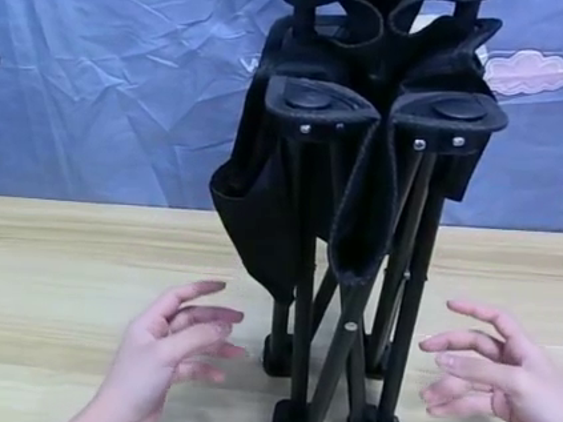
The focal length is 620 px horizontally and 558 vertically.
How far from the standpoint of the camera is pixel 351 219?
34.4 cm

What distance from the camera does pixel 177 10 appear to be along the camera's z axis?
617 millimetres

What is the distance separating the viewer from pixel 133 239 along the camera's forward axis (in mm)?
731

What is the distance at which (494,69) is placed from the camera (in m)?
0.655

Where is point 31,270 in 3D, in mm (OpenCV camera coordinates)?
(-283, 75, 683)

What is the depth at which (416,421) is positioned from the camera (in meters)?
0.575

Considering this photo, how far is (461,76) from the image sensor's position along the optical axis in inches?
14.51

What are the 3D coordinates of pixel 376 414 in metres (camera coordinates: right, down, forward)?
(0.076, 0.185, 0.553)

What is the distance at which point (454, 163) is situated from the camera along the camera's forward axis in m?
0.380

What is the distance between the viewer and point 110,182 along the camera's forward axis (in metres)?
0.772

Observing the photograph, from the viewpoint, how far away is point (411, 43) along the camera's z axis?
1.225ft
